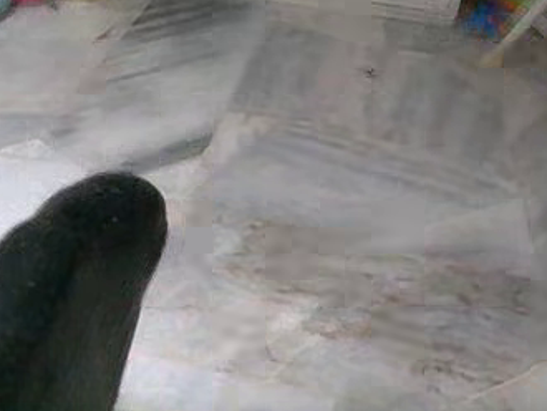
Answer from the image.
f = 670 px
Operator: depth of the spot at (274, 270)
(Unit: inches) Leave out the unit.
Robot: 42.5
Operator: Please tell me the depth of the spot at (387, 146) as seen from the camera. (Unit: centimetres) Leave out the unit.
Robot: 134.0
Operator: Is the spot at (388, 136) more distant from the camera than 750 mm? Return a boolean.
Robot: true
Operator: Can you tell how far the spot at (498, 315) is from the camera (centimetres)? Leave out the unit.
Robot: 104.2
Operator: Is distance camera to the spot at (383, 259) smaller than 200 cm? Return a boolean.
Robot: true
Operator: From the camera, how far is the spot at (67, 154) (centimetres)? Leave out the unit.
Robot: 125.1
